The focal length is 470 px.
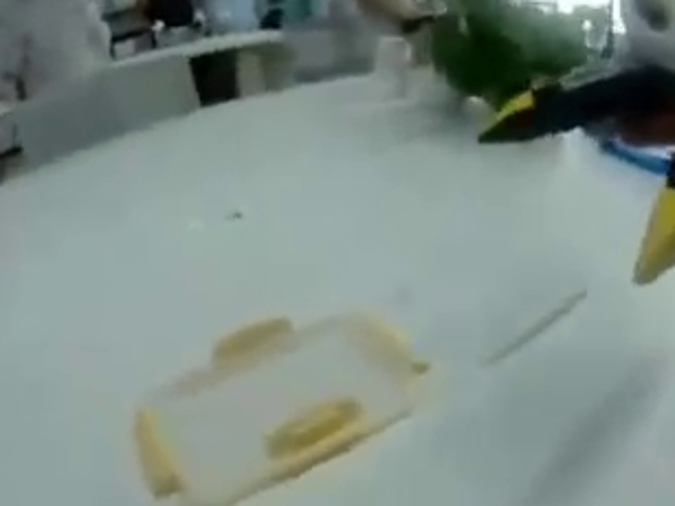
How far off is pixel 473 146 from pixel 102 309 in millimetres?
617

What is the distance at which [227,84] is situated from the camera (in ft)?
11.56

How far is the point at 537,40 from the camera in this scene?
0.67 meters

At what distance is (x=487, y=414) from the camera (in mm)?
290

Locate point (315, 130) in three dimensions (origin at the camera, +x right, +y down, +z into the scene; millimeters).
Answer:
(-38, -224, 831)

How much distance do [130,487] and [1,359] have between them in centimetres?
22.1

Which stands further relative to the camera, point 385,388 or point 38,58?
point 38,58

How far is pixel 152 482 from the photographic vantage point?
0.25m

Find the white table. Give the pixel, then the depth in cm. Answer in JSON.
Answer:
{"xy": [152, 256], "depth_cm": 48.3}

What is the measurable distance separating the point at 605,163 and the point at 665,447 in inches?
23.93

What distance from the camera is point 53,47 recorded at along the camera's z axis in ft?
5.73

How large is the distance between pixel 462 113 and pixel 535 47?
284mm

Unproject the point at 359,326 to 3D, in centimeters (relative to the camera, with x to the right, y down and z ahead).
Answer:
(1.8, 5.9, 37.1)

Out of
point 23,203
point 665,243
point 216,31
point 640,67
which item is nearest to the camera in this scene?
point 665,243

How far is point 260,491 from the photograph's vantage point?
0.25 meters

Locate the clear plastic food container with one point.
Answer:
[275,405]

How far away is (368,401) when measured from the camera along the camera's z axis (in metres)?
0.30

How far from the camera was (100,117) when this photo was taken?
0.95 meters

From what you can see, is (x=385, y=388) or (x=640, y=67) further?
(x=385, y=388)
